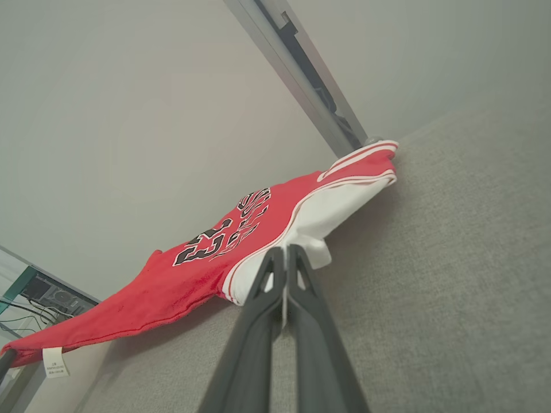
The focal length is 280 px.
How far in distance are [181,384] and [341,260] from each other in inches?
6.01

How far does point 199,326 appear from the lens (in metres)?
0.248

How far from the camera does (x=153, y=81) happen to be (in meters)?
0.537

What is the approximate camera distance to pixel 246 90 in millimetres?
525

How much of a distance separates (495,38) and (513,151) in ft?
1.261

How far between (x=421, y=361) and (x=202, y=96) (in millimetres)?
541

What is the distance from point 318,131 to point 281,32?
0.569 ft

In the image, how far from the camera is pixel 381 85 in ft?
1.623

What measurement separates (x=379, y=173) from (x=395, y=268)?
5.8 cm

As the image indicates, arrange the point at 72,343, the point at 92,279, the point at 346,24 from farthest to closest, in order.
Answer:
the point at 92,279 > the point at 346,24 > the point at 72,343

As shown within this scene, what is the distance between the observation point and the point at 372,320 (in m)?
0.144

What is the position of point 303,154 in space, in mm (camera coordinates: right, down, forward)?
(56, -104, 584)

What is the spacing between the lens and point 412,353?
120mm

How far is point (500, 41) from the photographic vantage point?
0.427m

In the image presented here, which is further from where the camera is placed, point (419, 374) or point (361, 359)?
point (361, 359)

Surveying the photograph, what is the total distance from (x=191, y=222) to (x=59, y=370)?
18.85 inches

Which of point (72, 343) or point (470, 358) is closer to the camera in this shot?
point (470, 358)

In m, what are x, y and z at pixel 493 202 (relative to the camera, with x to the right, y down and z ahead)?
(0.121, -0.002, 0.153)

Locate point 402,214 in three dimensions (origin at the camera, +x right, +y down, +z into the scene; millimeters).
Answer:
(86, 6, 191)

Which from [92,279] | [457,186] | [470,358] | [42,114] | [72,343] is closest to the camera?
[470,358]

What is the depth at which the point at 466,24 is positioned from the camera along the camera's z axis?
0.424 meters

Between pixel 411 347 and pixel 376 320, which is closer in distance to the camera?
pixel 411 347

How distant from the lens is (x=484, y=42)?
43.3cm
